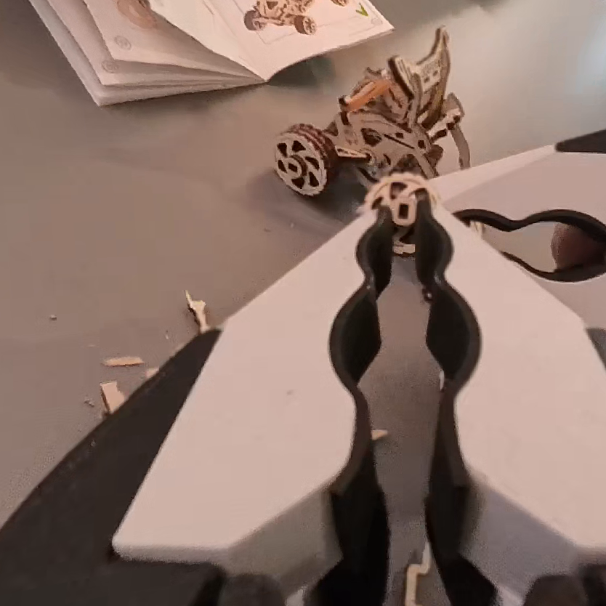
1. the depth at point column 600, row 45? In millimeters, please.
540 millimeters
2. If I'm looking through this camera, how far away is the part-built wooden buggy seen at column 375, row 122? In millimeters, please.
264 millimeters
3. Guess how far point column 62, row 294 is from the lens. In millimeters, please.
227 millimeters
